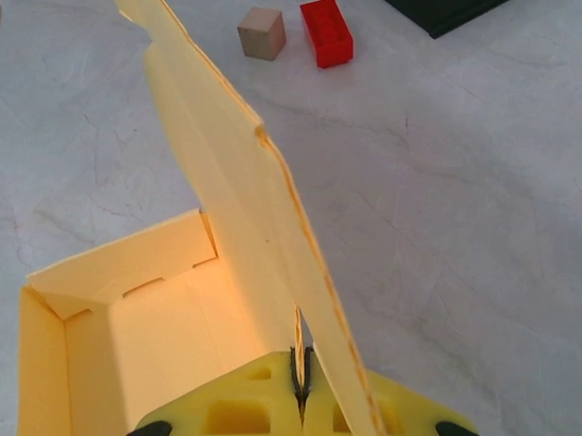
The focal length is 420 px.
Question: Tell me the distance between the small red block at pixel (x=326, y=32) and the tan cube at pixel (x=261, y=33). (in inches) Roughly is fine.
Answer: About 2 in

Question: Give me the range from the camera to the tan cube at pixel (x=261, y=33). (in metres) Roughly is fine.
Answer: About 0.35 m

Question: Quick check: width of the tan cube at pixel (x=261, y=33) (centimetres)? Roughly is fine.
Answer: About 4 cm

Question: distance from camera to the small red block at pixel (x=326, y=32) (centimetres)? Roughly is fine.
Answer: About 35 cm

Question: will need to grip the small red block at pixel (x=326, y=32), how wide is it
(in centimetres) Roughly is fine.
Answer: About 3 cm

